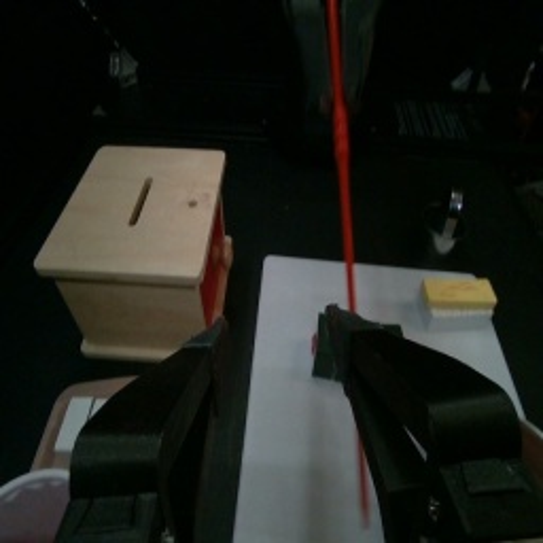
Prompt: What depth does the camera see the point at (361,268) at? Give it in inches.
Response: 16.6 inches

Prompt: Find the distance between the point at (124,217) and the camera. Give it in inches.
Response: 12.9 inches

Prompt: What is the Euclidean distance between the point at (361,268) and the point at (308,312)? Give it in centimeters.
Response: 8.9 centimeters

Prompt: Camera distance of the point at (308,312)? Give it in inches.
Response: 15.2 inches

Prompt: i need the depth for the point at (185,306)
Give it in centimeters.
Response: 31.1 centimeters

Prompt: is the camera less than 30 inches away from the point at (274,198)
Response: yes

